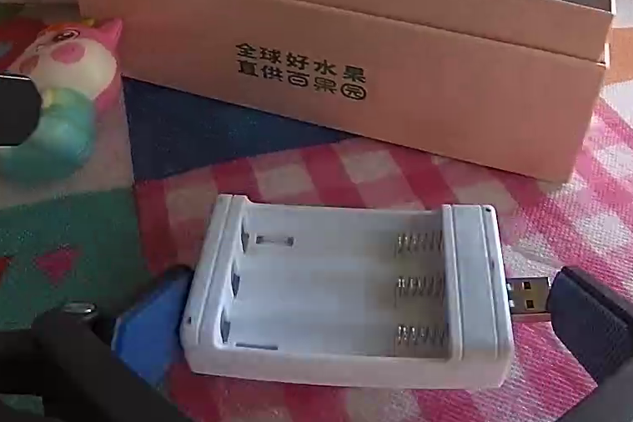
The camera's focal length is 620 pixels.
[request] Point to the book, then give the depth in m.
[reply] The camera can't see the book from here.
[request] Tell me the actual length of the white battery charger at pixel (349, 298).
[reply] ~0.063 m
